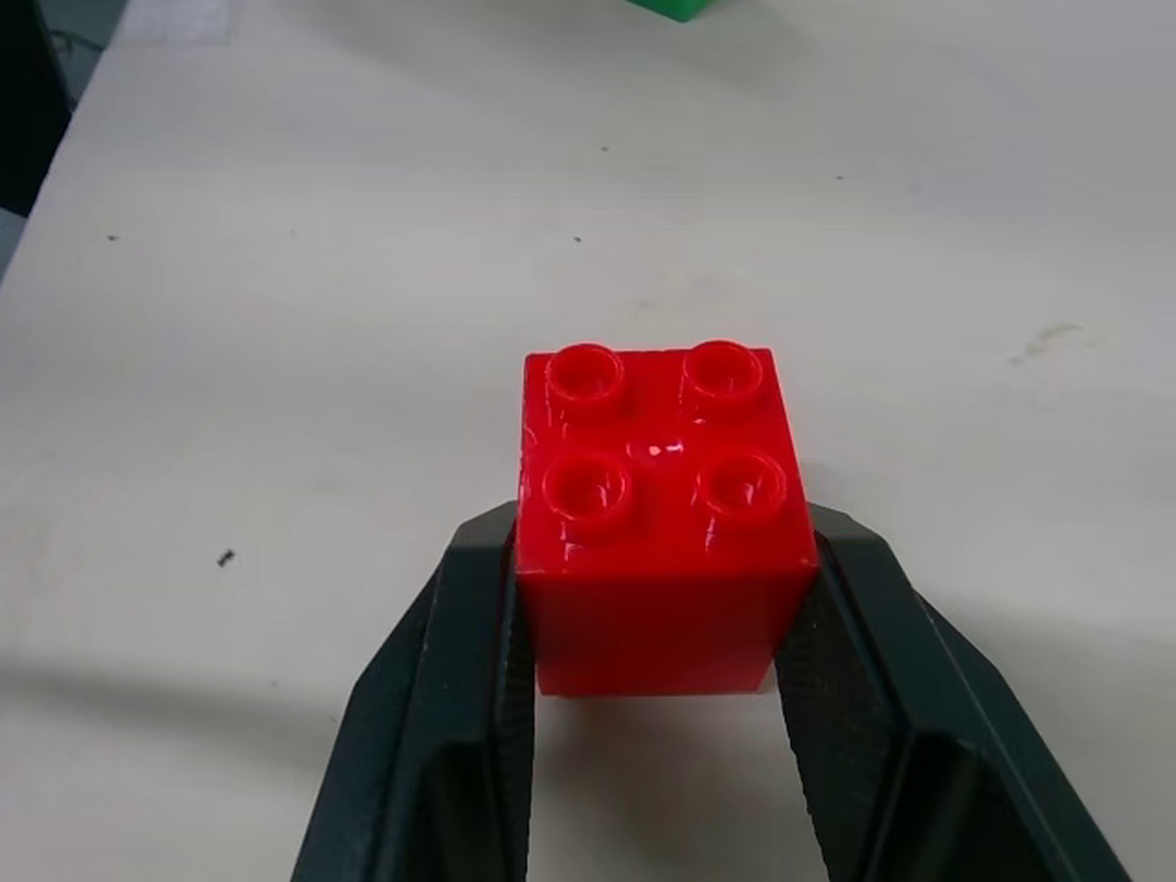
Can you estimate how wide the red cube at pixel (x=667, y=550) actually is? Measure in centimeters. roughly 3.0 cm
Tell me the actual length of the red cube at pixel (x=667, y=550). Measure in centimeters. around 4.3 cm
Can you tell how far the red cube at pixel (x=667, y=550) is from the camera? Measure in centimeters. Roughly 7.3 cm.
